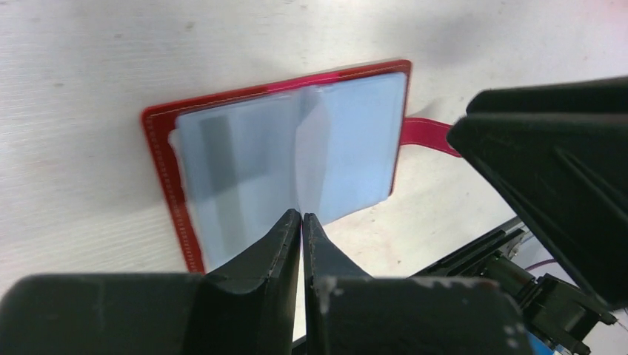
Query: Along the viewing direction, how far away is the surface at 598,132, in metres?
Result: Roughly 0.100 m from the viewpoint.
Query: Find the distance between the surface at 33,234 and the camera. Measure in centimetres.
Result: I'd estimate 13.4 cm.
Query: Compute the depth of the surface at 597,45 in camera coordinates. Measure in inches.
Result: It's about 14.1 in away.
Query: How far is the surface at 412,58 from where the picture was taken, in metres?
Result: About 0.209 m.
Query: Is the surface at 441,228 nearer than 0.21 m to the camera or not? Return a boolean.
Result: False
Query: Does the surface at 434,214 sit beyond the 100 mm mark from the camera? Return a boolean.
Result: True
